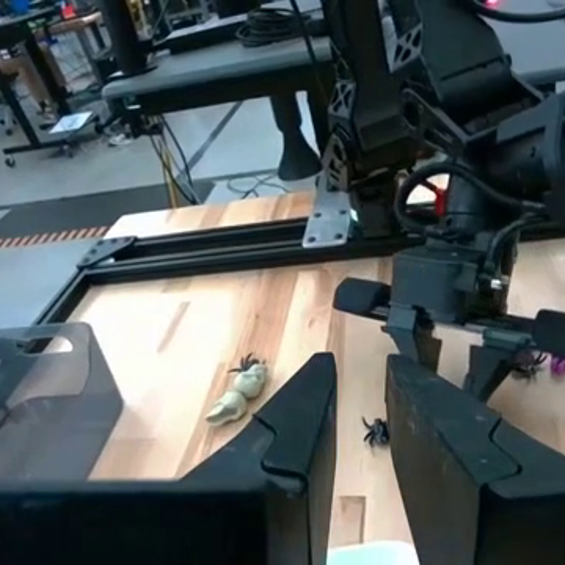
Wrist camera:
Hey, is the black spider seen at 250,361 within 30 centimeters of your fingertips right now? Reply YES or NO. Answer: NO
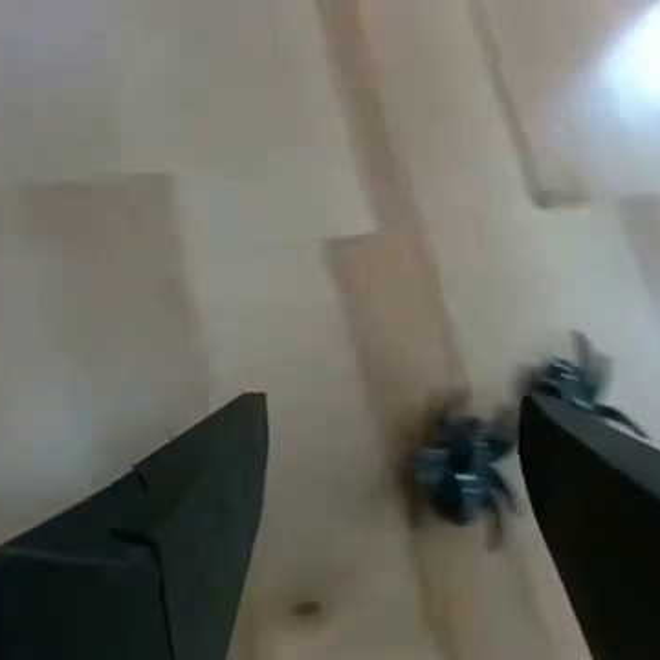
Hey, is the black spider seen at 459,484 within 1.2 centimeters of your fingertips right now? Reply YES or NO. Answer: NO
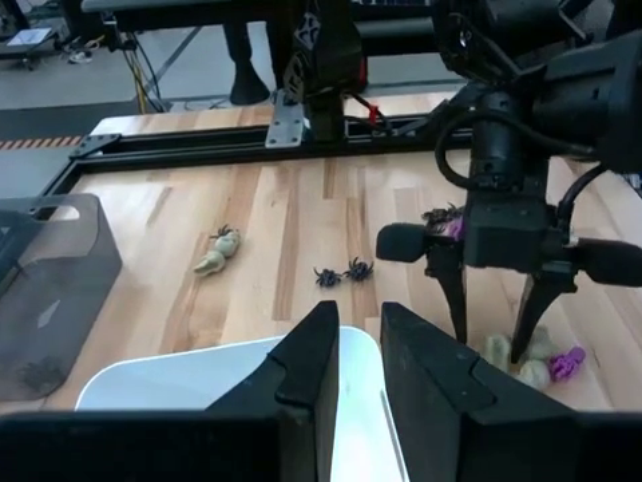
Hey, is the white tray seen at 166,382 within 40 centimeters of your fingertips right now? Reply YES or NO. Answer: YES
